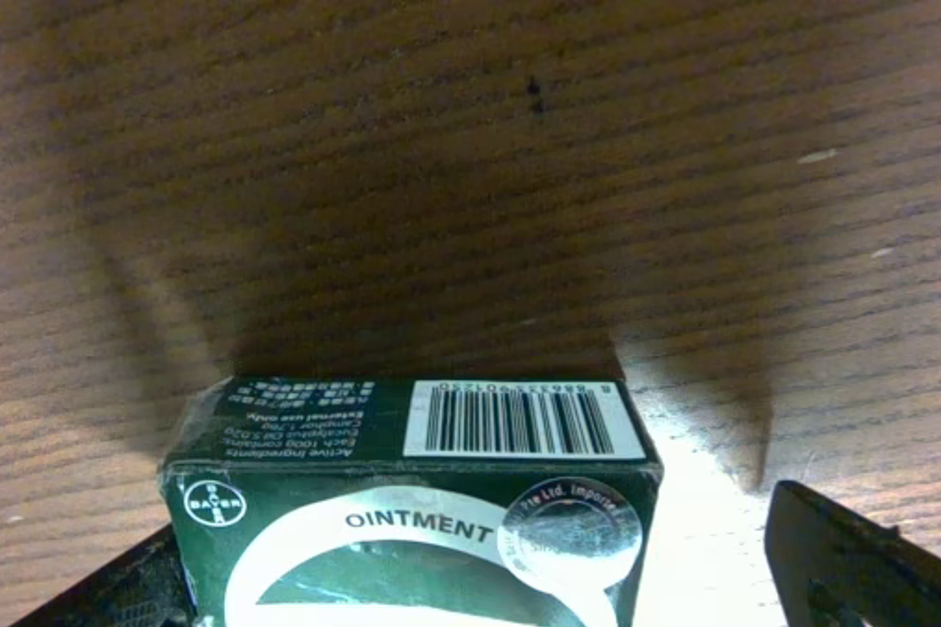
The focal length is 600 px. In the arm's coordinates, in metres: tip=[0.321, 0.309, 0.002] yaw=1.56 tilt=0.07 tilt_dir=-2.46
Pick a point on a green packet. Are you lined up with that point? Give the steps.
Green packet: at (412, 516)
Spot straight below the gripper: (474, 552)
Offset right in the picture ≈ -0.006 m
Offset up in the picture ≈ 0.017 m
Picture right, in the arm's axes = (cos(yaw), sin(yaw)) = (cos(1.56), sin(1.56)) = (0.011, 1.000)
Picture up, in the arm's axes = (-sin(yaw), cos(yaw)) = (-1.000, 0.011)
Move = offset right × picture right + offset up × picture up = -0.006 × (0.011, 1.000) + 0.017 × (-1.000, 0.011) = (-0.017, -0.006) m
Target = tip + move = (0.321, 0.309) + (-0.017, -0.006) = (0.304, 0.303) m
Distance to move = √((-0.017)² + (-0.006)²) = 0.018 m
Lined up (within 0.02 m)? 0.018 < 0.02, so yes
